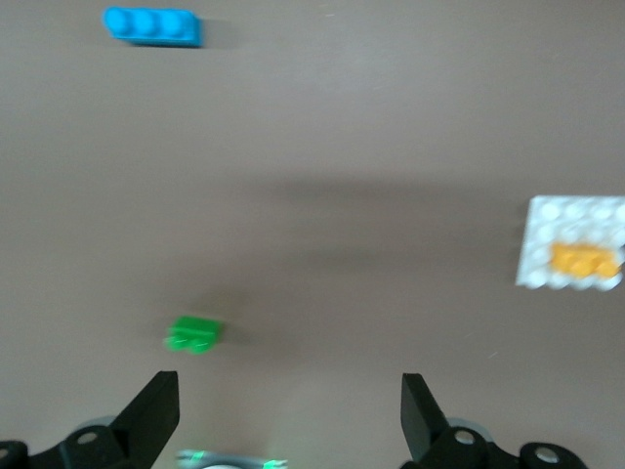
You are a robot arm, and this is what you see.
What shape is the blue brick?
A rectangular block

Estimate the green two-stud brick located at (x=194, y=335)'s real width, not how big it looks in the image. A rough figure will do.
0.08 metres.

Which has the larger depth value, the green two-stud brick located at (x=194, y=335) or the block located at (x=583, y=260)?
The green two-stud brick.

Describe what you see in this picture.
A gripper's black fingers reach over a plain grey surface with a few colourful toy bricks and a white studded plate scattered on it.

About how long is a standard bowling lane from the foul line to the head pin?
It is about 60 feet, or roughly 18 metres.

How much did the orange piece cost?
Can't tell from the photo

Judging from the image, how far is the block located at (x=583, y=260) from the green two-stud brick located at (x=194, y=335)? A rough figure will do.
0.54 metres.

